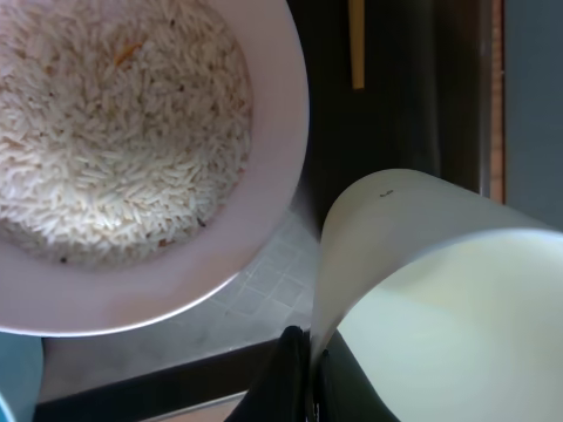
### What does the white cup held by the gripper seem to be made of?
Probably plastic

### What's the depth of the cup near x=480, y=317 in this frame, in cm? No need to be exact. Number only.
12

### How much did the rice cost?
The photo can't show that

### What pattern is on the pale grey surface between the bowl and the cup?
A grid of crossing lines

